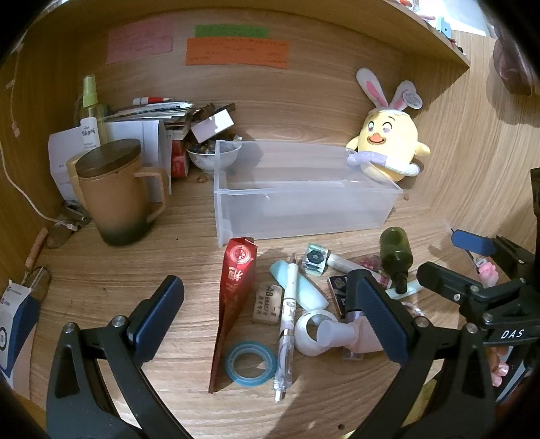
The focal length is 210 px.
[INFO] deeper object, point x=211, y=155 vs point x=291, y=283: Point x=211, y=155
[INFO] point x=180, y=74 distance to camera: 30.9 cm
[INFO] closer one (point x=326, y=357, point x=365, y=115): Point x=326, y=357
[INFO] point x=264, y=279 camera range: 21.4 cm
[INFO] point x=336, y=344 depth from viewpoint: 12.5 cm
